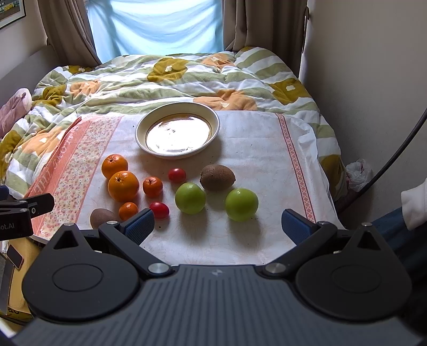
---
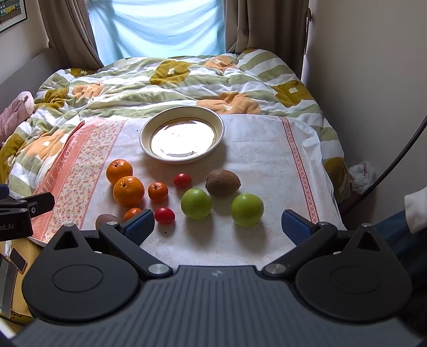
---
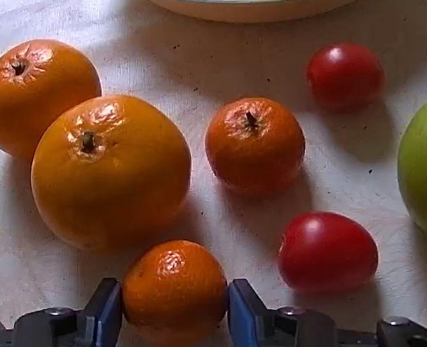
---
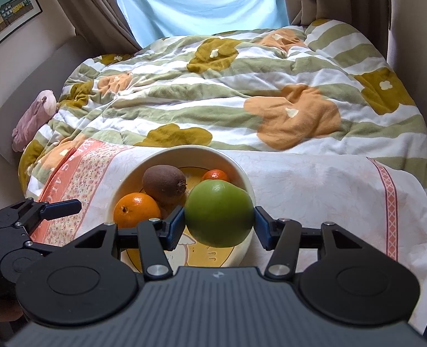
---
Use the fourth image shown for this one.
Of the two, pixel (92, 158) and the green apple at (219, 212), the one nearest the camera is the green apple at (219, 212).
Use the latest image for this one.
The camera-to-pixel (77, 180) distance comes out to 371 millimeters.
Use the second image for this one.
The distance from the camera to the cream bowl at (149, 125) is 478 millimeters.
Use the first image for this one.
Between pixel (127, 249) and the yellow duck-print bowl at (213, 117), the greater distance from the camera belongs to the yellow duck-print bowl at (213, 117).
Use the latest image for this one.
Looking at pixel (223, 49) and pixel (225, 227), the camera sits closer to pixel (225, 227).
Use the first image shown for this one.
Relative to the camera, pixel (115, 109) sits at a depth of 893 millimeters.
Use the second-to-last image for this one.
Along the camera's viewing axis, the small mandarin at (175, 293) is 130 millimeters out.
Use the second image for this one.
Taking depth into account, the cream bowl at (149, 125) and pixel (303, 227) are 455 millimeters apart.
